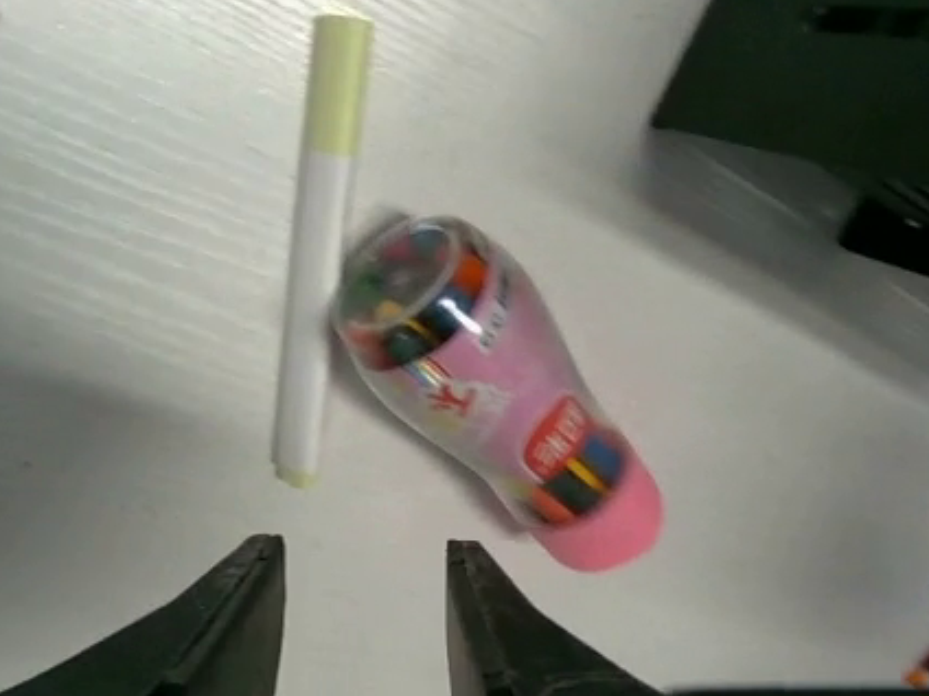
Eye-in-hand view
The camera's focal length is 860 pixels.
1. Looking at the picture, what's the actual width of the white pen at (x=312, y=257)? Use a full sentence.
The real-world width of the white pen at (x=312, y=257) is close to 1.4 centimetres.
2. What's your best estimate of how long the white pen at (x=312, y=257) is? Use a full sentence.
Lengthwise, the white pen at (x=312, y=257) comes in at around 12.6 centimetres.
